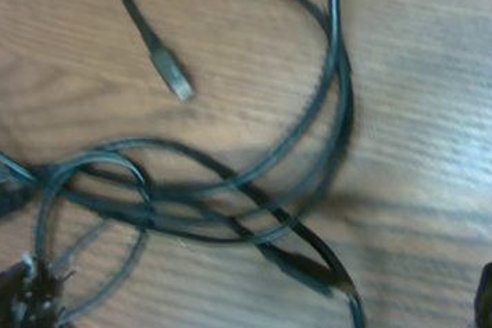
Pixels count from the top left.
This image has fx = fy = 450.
if the hand moves 3 inches straight ahead, does it still fall short of the small plug @ (167, 64)
=> Yes
distance left right from fingers to the small plug @ (167, 64)?
=> 2.1 inches left
